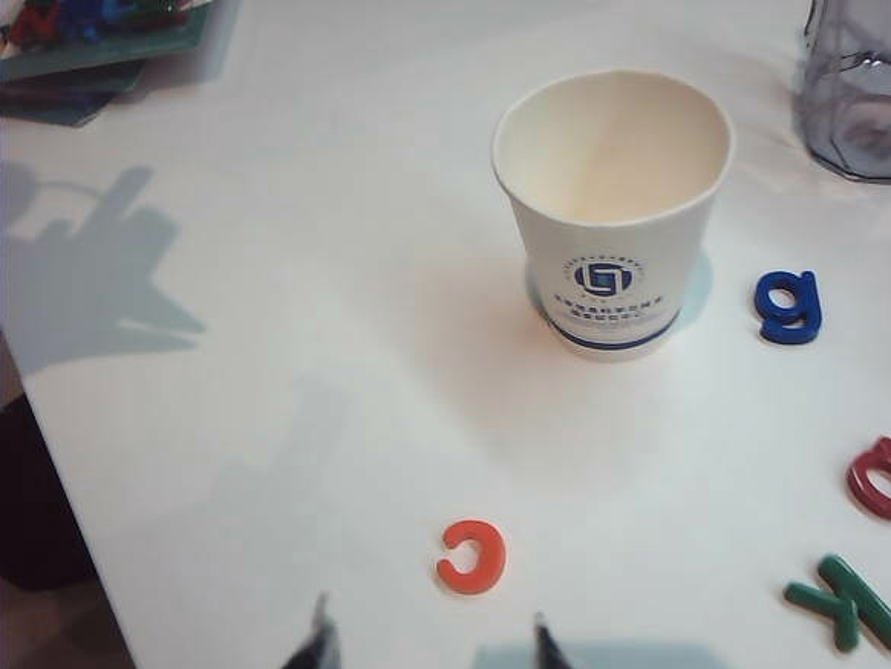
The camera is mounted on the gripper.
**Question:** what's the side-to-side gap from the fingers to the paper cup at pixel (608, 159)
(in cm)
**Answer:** right: 4.6 centimetres

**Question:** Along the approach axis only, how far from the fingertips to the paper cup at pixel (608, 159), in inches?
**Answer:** 7.8 inches

